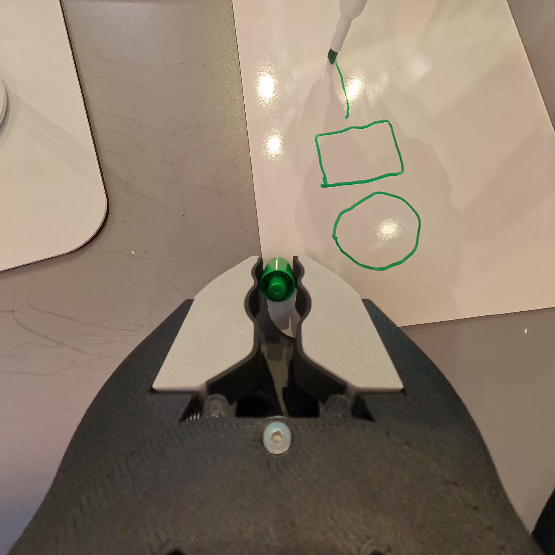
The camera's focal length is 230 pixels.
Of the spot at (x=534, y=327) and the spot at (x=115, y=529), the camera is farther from the spot at (x=534, y=327).
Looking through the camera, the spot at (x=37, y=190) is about 5.6 inches away.
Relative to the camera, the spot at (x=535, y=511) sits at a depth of 5.1 inches.
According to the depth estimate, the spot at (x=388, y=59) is 7.0 inches from the camera.
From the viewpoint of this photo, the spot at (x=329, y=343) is 2.9 inches away.
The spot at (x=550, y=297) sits 6.0 inches from the camera.
